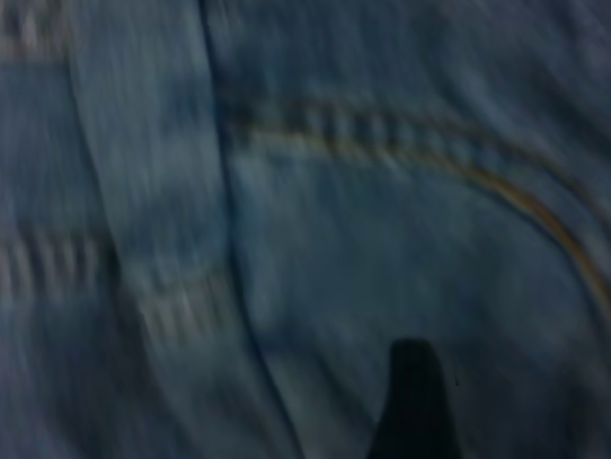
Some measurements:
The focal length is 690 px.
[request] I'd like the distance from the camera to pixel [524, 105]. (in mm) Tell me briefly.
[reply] Pixel [524, 105] is at a depth of 174 millimetres.
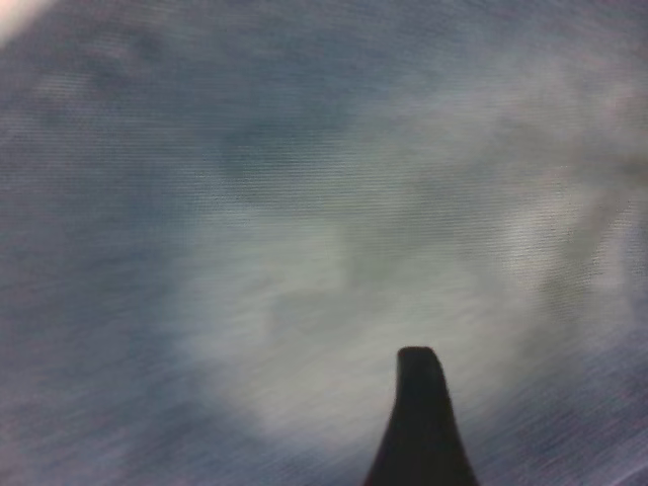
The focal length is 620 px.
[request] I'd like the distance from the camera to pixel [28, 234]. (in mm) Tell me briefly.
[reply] Pixel [28, 234] is at a depth of 175 millimetres.
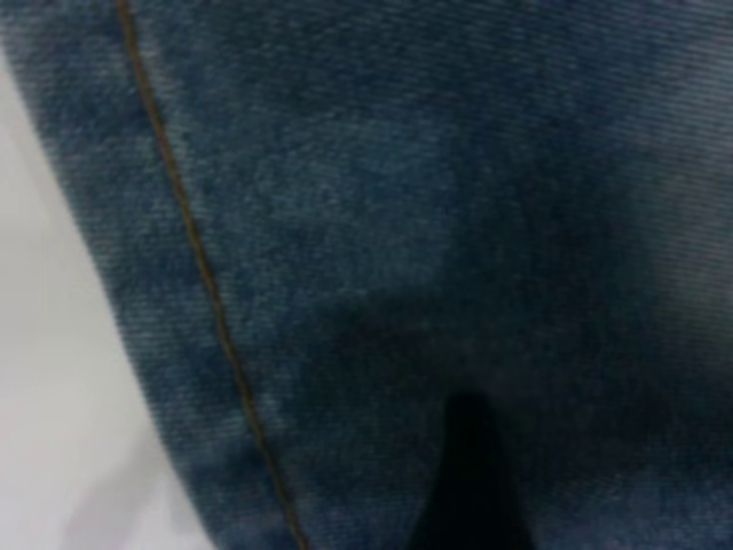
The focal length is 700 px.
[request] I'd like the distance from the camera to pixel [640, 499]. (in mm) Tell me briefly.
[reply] Pixel [640, 499] is at a depth of 125 millimetres.
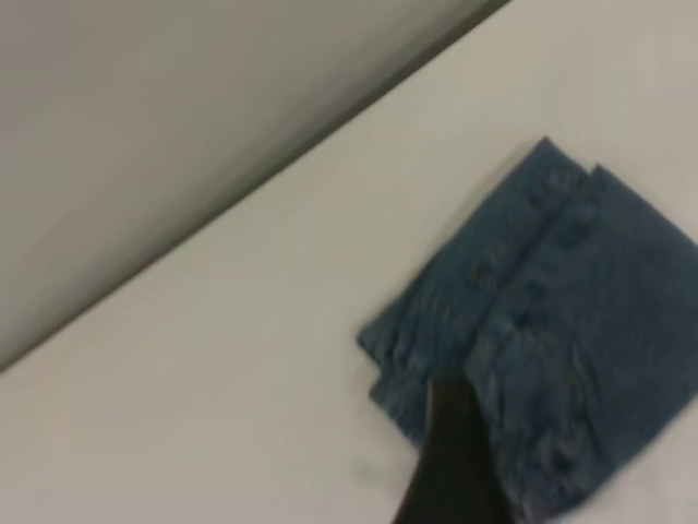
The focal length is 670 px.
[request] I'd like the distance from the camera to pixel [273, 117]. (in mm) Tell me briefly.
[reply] Pixel [273, 117] is at a depth of 612 millimetres.
